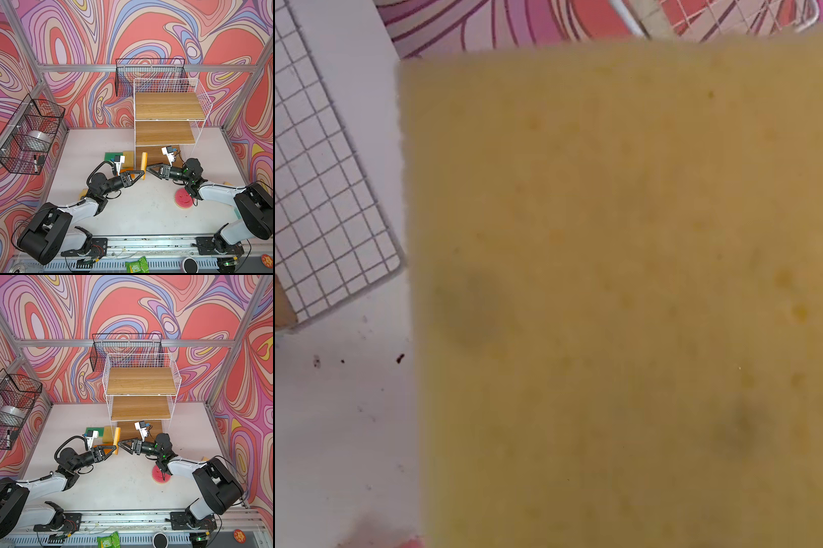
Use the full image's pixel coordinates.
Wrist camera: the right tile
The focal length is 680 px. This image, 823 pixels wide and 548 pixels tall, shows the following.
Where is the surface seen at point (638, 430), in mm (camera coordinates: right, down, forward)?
(11, 18, 82)

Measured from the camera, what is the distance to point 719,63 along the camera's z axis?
0.271 feet

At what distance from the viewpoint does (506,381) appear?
87mm

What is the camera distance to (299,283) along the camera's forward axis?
16.15 inches

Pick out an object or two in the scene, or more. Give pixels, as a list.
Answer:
- upright sponge [685,428]

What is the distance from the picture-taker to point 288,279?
41.2cm

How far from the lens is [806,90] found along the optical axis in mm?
79

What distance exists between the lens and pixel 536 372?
8.6 centimetres

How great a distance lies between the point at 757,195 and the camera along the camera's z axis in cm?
8.0

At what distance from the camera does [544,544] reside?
8.5 centimetres

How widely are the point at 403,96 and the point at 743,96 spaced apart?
0.140 feet

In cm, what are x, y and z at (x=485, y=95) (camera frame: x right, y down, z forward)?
(-0.6, -2.0, 8.9)
